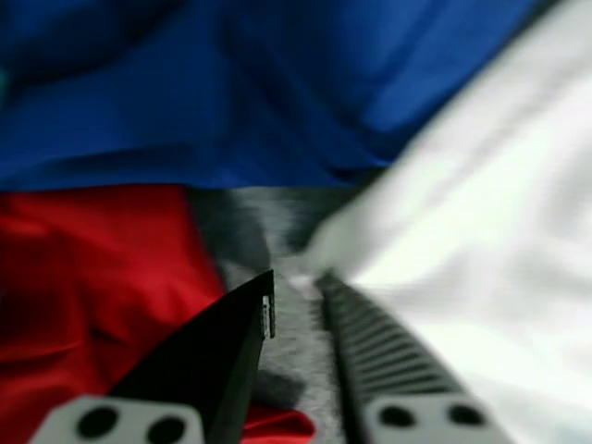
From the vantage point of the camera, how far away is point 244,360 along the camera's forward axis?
97 millimetres

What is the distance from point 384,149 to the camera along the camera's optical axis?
0.10 metres

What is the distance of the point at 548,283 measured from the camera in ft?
0.39

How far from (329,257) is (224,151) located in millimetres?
43

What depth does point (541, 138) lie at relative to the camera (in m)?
0.10

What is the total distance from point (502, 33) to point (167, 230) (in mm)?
86

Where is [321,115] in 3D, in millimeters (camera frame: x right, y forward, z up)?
(6, 92, 24)

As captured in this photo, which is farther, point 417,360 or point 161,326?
point 161,326

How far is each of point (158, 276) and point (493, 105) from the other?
9.2cm

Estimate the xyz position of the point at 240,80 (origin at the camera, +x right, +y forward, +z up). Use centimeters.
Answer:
(-1.2, 8.8, 3.0)

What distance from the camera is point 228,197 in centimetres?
11.1

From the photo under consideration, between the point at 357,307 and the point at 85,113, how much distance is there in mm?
76

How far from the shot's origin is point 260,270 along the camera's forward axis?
0.396 feet

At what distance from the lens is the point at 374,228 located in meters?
0.11

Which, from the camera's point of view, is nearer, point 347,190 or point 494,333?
point 347,190

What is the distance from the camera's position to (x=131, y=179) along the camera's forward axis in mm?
93

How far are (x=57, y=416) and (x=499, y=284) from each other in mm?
113

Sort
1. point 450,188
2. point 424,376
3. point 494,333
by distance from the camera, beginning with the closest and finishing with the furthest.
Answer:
point 424,376
point 450,188
point 494,333

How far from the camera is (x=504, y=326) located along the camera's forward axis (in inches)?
5.05

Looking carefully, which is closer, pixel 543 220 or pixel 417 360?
pixel 417 360

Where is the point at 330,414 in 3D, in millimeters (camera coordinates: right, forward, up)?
(12, 147, -67)

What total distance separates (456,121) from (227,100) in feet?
0.18

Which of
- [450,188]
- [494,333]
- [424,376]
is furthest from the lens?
[494,333]
